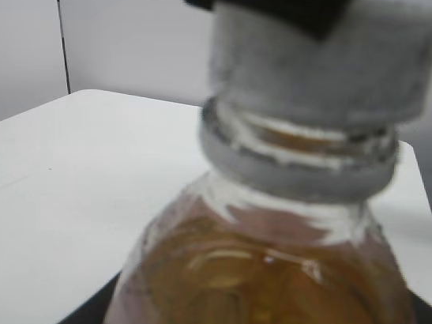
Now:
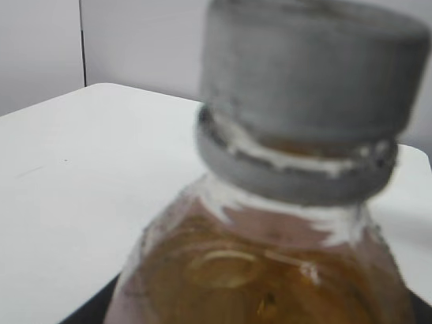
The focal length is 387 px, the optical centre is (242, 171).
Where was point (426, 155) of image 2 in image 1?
[412, 148]
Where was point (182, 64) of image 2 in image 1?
[165, 67]
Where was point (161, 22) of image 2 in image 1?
[143, 26]
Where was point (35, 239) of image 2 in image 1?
[22, 251]
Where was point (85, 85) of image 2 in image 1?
[69, 93]
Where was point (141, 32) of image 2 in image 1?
[123, 37]
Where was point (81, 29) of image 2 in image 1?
[62, 36]
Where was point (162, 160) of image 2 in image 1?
[149, 165]
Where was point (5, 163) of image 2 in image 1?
out of view
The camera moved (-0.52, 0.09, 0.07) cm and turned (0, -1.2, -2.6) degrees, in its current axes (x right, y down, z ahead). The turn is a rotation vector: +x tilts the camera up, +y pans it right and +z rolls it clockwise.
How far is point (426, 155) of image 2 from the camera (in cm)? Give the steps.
In image 1: (412, 148)
Lens distortion: small
Corrected for the turn = (412, 148) rotated by (0, 1.2, 2.6) degrees = (423, 156)
Disparity in x = 423 - 426 = -3 px, too small to triangulate
Estimated depth ≈ 58.9 cm
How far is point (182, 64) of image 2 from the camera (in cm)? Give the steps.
In image 1: (165, 67)
Lens distortion: small
Corrected for the turn = (165, 67) rotated by (0, 1.2, 2.6) degrees = (178, 64)
Disparity in x = 178 - 182 = -4 px, too small to triangulate
Estimated depth ≈ 67.8 cm
